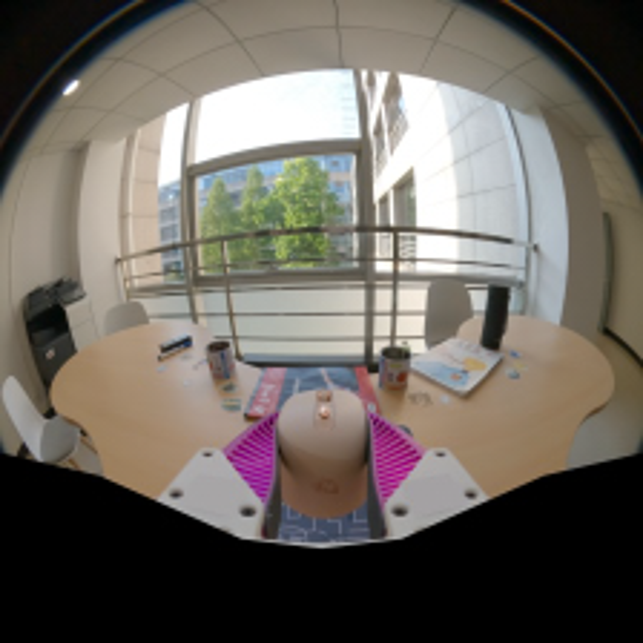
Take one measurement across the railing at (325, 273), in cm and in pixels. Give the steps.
Physical span ≈ 89.5 cm
Endpoints: (325, 228), (325, 340)
Span in pixels = 340 − 228 = 112 px
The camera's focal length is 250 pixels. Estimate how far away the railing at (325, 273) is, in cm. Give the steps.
Distance from the camera = focal length × physical span ÷ span in pixels = 250 × 89.5 ÷ 112 = 199.8 cm
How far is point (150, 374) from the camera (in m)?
0.627
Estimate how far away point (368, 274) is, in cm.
187.0
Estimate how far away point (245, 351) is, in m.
2.175
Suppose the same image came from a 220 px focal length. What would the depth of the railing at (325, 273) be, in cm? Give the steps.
Distance from the camera = focal length × physical span ÷ span in pixels = 220 × 89.5 ÷ 112 = 175.8 cm
